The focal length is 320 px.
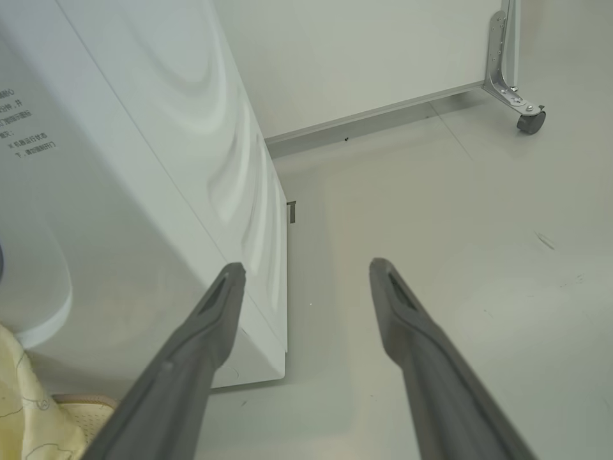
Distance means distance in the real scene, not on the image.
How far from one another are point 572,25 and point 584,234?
1.03 m

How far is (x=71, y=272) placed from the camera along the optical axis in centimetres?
26.7

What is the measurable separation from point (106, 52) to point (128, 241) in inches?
5.34

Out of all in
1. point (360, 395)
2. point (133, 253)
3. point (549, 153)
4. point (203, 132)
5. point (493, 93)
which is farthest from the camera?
point (493, 93)

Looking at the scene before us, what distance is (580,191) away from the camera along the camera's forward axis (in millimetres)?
579

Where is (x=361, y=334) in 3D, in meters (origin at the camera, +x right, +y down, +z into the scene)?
(0.087, 0.165, 0.500)

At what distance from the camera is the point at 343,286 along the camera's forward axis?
57.2 cm

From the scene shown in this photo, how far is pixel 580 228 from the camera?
52.8 centimetres

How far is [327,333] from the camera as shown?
1.696ft

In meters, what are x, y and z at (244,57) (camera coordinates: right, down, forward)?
(-0.141, -0.391, 0.710)

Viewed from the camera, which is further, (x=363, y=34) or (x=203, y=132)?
(x=363, y=34)

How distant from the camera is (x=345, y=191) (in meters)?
0.75

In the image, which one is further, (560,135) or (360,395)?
(560,135)

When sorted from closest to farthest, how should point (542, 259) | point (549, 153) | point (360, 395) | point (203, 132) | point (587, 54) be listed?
point (203, 132)
point (360, 395)
point (542, 259)
point (549, 153)
point (587, 54)

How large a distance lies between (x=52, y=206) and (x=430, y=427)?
0.854ft

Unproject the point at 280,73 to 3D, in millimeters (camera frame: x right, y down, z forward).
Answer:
(-61, -371, 743)

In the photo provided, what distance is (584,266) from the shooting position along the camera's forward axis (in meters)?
0.48

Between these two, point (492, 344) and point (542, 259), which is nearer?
point (492, 344)

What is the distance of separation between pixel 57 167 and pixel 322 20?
667 millimetres

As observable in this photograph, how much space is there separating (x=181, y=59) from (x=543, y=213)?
2.072 feet

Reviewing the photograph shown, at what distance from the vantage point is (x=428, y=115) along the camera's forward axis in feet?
2.93

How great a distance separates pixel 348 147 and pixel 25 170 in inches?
30.48

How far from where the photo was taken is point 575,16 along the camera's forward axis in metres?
1.11
